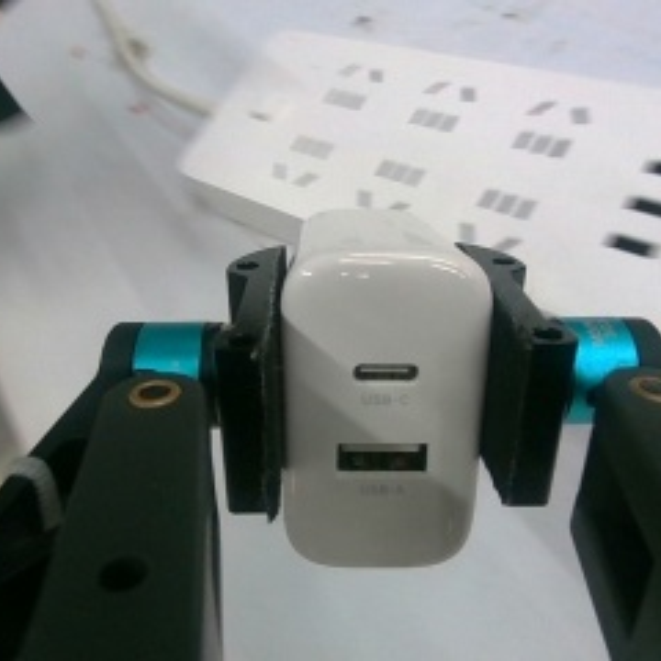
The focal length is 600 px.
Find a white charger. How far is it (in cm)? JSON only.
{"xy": [384, 293], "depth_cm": 9.1}
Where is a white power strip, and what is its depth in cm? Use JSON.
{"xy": [612, 180], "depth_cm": 18.3}
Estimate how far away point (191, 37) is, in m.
0.362
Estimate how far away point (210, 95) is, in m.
0.332
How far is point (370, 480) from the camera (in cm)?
10.0
